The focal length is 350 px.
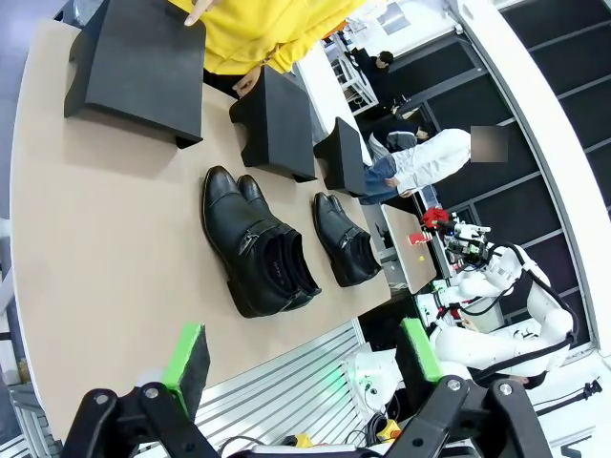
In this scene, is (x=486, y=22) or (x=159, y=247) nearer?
(x=159, y=247)

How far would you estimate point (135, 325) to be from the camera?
37.8 centimetres

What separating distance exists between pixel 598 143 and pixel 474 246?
11.259 feet

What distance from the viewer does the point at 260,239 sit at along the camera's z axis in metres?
0.53

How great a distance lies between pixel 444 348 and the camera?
3.037ft

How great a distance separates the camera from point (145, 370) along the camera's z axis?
363 mm

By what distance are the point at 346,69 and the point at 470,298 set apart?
2.97 metres

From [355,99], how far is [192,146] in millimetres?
4024

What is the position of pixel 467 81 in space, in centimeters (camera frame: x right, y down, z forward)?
(212.6, -199.4, 387.1)

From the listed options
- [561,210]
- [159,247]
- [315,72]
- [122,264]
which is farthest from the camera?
[561,210]

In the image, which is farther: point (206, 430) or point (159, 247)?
point (206, 430)

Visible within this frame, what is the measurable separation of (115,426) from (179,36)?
22.98 inches

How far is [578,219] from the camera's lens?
301.5 centimetres

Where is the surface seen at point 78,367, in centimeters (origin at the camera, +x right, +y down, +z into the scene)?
(-24.0, 14.2, 29.4)

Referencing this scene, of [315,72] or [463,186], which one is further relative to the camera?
[463,186]

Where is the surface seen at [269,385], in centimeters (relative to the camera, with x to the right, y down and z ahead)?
(-7.9, 34.5, 74.1)

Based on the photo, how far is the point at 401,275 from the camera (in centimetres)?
210.6

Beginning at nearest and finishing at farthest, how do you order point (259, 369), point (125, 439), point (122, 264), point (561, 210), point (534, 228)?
1. point (125, 439)
2. point (122, 264)
3. point (259, 369)
4. point (561, 210)
5. point (534, 228)

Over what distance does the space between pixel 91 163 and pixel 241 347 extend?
35.3 cm

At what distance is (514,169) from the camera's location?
368.2 cm

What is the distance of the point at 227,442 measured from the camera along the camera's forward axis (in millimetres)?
570

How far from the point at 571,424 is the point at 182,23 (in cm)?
374.7

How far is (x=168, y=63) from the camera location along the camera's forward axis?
469 millimetres
